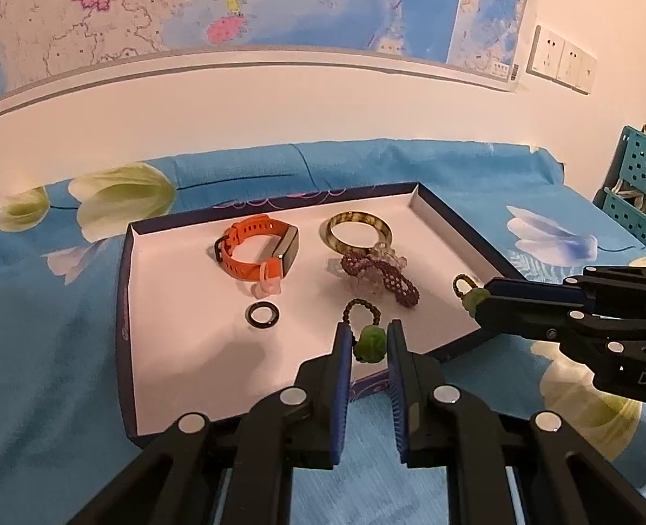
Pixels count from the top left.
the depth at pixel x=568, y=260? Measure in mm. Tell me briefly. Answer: Roughly 313mm from the viewpoint.
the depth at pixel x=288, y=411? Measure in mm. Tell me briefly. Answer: Roughly 77mm from the viewpoint.
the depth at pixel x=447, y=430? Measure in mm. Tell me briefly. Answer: Roughly 69mm from the viewpoint.
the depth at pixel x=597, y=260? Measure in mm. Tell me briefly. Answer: Roughly 317mm from the viewpoint.
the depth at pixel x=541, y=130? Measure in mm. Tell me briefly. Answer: Roughly 496mm from the viewpoint.
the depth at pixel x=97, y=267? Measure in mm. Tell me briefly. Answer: Roughly 244mm from the viewpoint.
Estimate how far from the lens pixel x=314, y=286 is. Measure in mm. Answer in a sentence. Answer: It's about 258mm away.
